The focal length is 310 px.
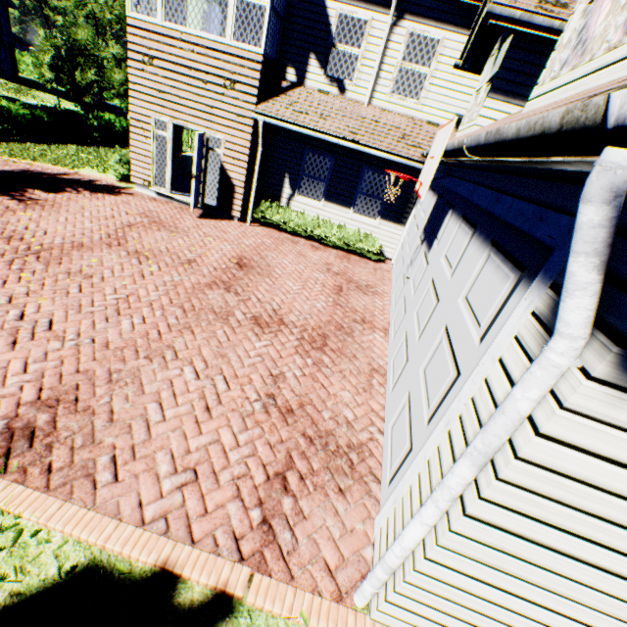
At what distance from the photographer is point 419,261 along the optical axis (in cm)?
588

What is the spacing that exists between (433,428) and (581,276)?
1836 mm

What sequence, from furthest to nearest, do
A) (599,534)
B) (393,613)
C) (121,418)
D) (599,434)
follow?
(121,418) → (393,613) → (599,534) → (599,434)

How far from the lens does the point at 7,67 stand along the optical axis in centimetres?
3694

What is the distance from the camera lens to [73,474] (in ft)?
9.43

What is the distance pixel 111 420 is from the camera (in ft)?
11.2

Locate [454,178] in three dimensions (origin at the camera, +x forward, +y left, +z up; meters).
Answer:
(5.17, -2.32, 2.22)

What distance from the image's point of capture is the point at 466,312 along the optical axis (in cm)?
278

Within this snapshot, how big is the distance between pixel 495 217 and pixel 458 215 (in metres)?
1.49

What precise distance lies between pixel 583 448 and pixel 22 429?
4454 millimetres

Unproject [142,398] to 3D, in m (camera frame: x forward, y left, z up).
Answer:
(3.76, 2.05, -1.02)

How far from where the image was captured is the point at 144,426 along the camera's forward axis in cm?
345

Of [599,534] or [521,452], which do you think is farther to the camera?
[599,534]

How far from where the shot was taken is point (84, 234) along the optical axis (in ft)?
23.5

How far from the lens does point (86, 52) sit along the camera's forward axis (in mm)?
21531

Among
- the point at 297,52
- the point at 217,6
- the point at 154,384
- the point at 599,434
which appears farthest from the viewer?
the point at 217,6

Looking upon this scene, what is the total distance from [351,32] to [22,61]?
60441mm

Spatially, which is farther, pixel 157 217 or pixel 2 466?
pixel 157 217

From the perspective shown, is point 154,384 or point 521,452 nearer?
point 521,452

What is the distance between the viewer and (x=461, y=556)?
1854 millimetres

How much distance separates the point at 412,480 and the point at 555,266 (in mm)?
1867

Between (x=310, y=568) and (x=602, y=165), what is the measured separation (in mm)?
3293

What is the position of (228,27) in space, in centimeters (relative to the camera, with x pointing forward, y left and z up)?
(838, 226, 763)
